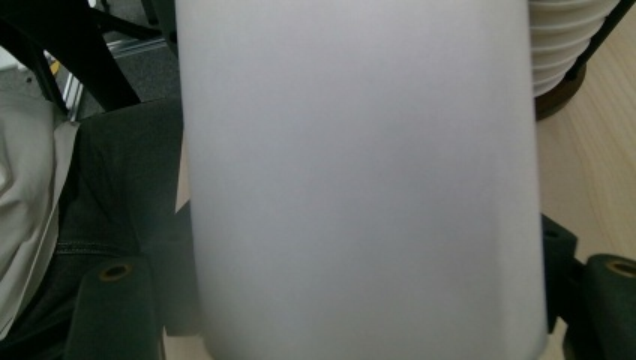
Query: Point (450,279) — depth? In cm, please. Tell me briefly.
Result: From where the picture was taken, point (450,279) is about 6.1 centimeters away.
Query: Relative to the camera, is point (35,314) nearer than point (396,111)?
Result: No
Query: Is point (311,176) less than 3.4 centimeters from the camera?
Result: No
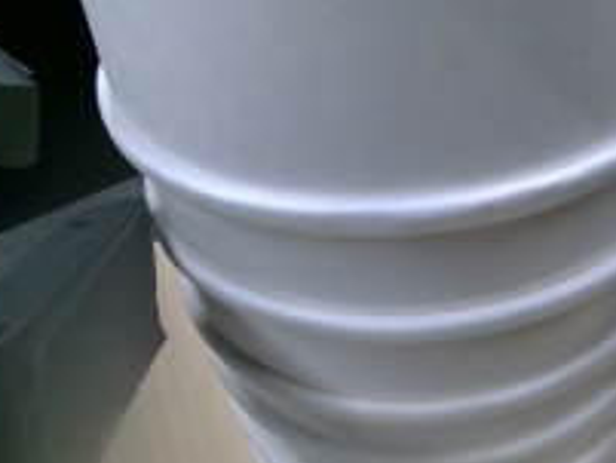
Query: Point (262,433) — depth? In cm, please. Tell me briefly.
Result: From where the picture was taken, point (262,433) is about 9.8 centimeters away.
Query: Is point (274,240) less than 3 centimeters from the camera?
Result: No
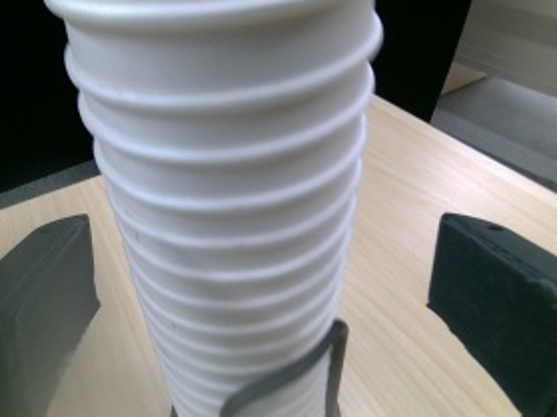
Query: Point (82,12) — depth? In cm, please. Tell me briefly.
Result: From where the picture was taken, point (82,12) is about 8.3 centimeters away.
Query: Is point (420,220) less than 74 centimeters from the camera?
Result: Yes
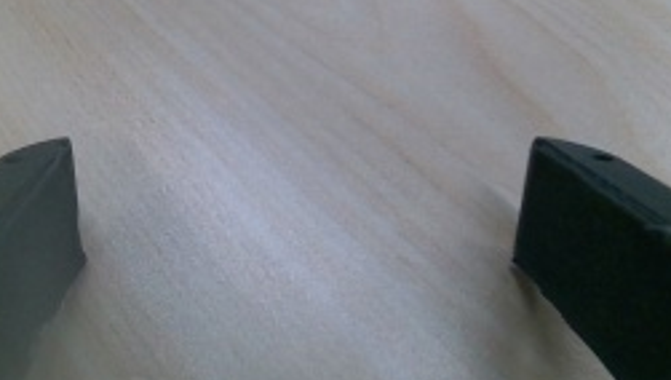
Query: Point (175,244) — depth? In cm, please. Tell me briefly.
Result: From where the picture was taken, point (175,244) is about 10.4 centimeters away.
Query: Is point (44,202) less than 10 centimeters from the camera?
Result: Yes
